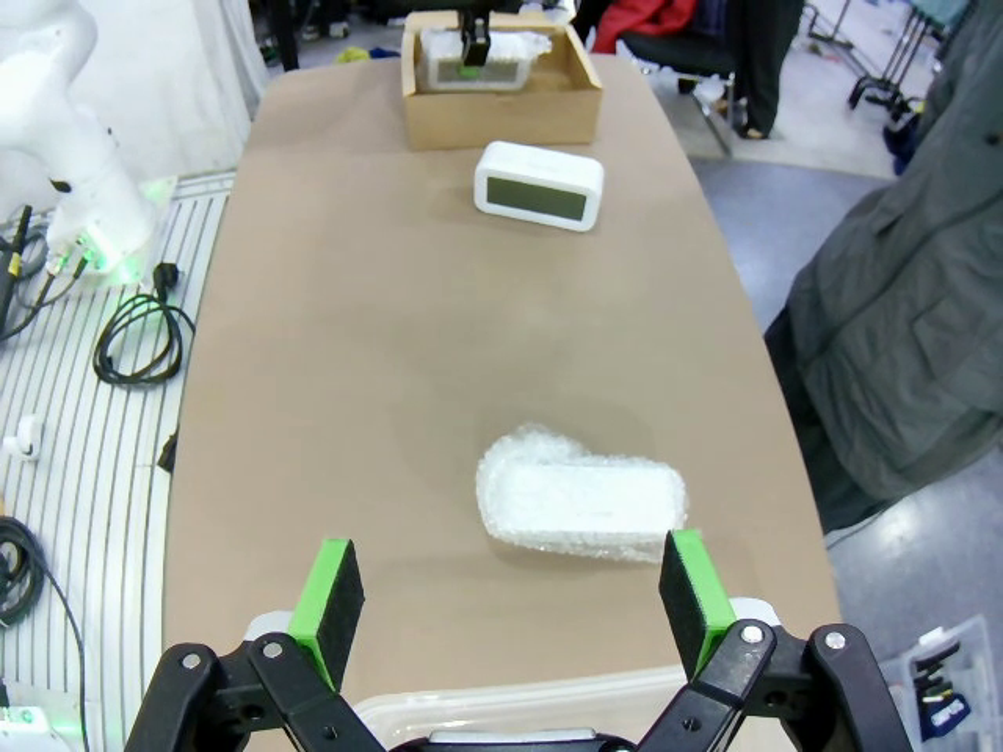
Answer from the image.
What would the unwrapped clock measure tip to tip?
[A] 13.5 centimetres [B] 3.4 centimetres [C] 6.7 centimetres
[A]

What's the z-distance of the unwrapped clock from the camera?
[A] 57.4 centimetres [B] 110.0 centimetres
[A]

